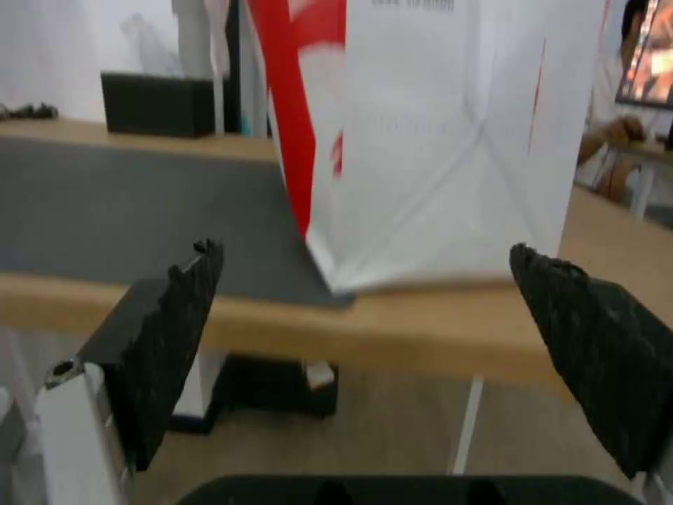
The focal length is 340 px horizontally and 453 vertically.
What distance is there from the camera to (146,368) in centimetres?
8.0

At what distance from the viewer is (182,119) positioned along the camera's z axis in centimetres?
74.9

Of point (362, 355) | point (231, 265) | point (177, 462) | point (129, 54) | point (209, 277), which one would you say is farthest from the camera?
point (177, 462)

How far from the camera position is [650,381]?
7.2 cm

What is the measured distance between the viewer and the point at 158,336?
8.5cm

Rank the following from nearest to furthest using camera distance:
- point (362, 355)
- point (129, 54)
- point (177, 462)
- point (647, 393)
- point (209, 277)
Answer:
point (647, 393), point (209, 277), point (362, 355), point (129, 54), point (177, 462)

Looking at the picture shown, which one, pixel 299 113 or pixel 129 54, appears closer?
pixel 299 113

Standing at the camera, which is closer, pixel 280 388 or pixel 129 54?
pixel 129 54

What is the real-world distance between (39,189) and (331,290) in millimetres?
402

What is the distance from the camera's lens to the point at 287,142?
260 mm

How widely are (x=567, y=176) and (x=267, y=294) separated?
23.4 centimetres

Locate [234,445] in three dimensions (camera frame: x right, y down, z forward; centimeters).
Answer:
(-34.0, 48.2, 112.6)

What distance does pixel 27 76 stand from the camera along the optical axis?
0.863 m

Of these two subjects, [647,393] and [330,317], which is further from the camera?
[330,317]

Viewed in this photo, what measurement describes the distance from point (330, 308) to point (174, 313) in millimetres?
148

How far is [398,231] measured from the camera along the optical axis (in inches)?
9.50

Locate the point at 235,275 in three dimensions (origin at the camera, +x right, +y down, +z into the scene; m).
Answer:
(-0.080, 0.014, 0.268)

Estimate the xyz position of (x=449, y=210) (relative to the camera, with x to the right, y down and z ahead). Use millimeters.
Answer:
(79, -22, 242)

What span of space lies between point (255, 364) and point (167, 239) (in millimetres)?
1046

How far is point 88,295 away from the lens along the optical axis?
24.4 centimetres

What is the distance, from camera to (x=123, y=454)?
73mm

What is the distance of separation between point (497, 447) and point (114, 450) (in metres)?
1.367

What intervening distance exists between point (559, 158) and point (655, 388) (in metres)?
0.216
